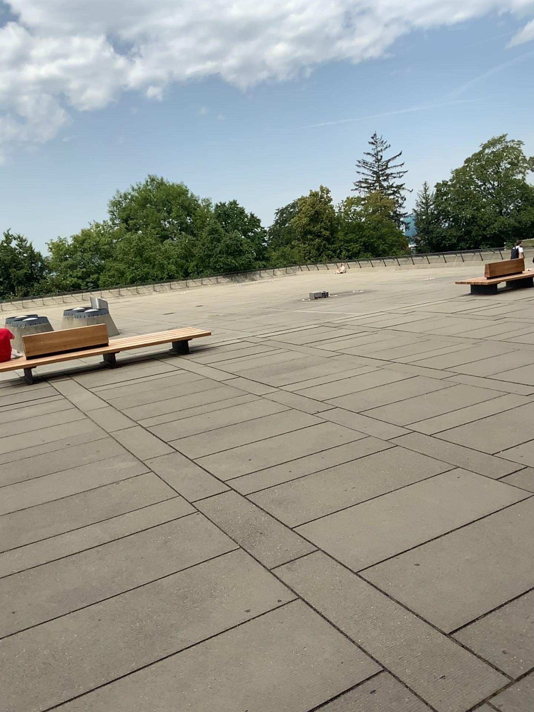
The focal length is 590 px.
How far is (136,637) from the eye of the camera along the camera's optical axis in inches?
127

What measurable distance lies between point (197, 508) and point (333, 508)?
43.5 inches

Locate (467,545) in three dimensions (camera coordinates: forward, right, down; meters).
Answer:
(3.75, 1.26, 1.21)

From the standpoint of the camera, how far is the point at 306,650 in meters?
2.96

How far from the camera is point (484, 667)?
2734mm

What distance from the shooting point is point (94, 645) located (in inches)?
126

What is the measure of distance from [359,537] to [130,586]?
60.3 inches

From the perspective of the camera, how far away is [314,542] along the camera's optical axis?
4043 millimetres

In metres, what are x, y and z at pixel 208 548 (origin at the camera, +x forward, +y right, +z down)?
(4.13, -0.41, 1.35)

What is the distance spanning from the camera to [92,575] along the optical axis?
390 centimetres

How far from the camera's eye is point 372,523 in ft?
13.9

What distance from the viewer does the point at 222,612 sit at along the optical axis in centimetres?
337

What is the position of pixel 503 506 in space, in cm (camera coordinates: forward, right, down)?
(425, 169, 109)

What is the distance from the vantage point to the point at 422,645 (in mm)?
2912
